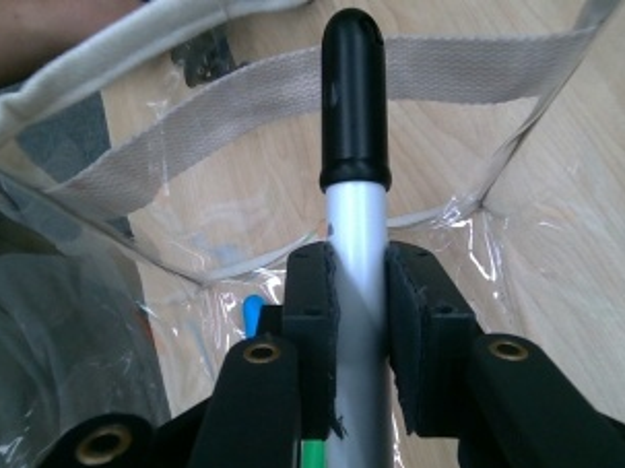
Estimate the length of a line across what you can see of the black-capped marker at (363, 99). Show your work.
Actual span ≈ 1.9 cm
Edge pixels: (322, 99), (386, 99)
Apparent span = 386 - 322 = 64 px
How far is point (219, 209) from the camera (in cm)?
32.3
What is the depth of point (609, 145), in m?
0.30
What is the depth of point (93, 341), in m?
0.34
